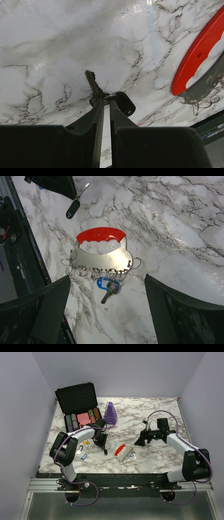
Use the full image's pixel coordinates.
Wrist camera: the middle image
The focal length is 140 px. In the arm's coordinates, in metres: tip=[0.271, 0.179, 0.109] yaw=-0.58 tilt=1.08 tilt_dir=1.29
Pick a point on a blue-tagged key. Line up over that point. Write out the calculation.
Blue-tagged key: pixel (107, 285)
Going straight down, the gripper lands at: (137, 278)
Gap right in the image ≈ -0.058 m
Gap up in the image ≈ -0.012 m
Image right, in the arm's axes = (cos(yaw), sin(yaw)) = (cos(-0.58), sin(-0.58)) = (0.836, -0.548)
Image up, in the arm's axes = (-sin(yaw), cos(yaw)) = (0.548, 0.836)
Move = gap right × image right + gap up × image up = -0.058 × (0.836, -0.548) + (-0.012) × (0.548, 0.836) = (-0.055, 0.022) m
New position = tip + move = (0.271, 0.179) + (-0.055, 0.022) = (0.216, 0.201) m
Distance to move = √((-0.055)² + 0.022²) = 0.059 m
Lined up to begin with (within 0.02 m)? 0.059 ≥ 0.02, so no
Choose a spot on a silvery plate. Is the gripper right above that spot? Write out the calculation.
Silvery plate: pixel (101, 257)
Going straight down, the gripper lands at: (137, 278)
Gap right in the image ≈ -0.069 m
Gap up in the image ≈ 0.042 m
Image right, in the arm's axes = (cos(yaw), sin(yaw)) = (cos(-0.58), sin(-0.58)) = (0.836, -0.548)
Image up, in the arm's axes = (-sin(yaw), cos(yaw)) = (0.548, 0.836)
Move = gap right × image right + gap up × image up = -0.069 × (0.836, -0.548) + 0.042 × (0.548, 0.836) = (-0.035, 0.073) m
New position = tip + move = (0.271, 0.179) + (-0.035, 0.073) = (0.236, 0.252) m
Distance to move = √((-0.035)² + 0.073²) = 0.081 m
Lined up (within 0.02 m)? 0.081 ≥ 0.02, so no
